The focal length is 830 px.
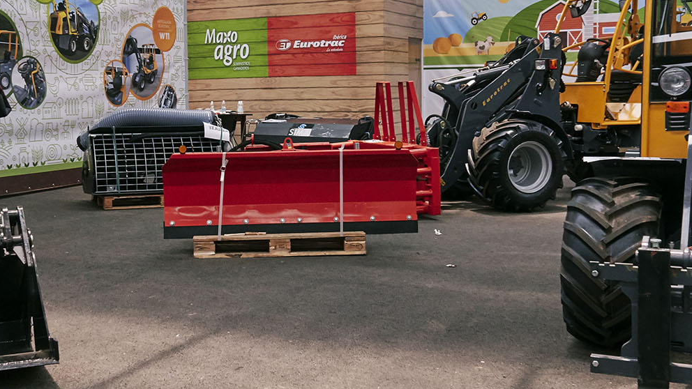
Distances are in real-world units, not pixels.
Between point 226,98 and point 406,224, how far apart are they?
9787 millimetres

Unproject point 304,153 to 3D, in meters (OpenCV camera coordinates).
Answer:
(-0.37, -0.36, 7.10)

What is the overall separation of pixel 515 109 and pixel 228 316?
5.65 meters

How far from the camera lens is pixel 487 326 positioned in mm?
5025

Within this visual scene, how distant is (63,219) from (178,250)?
93.2 inches

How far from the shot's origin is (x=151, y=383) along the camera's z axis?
3.98m

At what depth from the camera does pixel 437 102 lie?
17.6m

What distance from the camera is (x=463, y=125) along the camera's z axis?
31.8ft

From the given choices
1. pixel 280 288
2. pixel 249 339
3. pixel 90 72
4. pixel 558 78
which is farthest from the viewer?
pixel 90 72

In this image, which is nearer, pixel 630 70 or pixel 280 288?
pixel 280 288

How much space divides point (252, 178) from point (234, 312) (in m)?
2.01

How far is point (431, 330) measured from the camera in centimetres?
494

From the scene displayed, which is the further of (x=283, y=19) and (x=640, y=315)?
(x=283, y=19)

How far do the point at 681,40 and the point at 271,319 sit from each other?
2.86 m

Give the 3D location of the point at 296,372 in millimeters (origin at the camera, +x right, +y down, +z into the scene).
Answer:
(-252, 886, 4162)

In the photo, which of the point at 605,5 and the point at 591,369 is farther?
the point at 605,5

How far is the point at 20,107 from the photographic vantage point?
10897mm

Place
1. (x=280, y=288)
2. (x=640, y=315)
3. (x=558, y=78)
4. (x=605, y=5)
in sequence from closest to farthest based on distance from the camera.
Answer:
(x=640, y=315) → (x=280, y=288) → (x=558, y=78) → (x=605, y=5)

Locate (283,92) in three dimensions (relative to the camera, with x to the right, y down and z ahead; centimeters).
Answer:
(-122, -198, 1584)

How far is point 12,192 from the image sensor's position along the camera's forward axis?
11.0 meters

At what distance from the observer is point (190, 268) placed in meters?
6.55

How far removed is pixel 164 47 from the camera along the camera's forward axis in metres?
13.7

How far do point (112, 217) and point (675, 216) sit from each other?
6.31 m
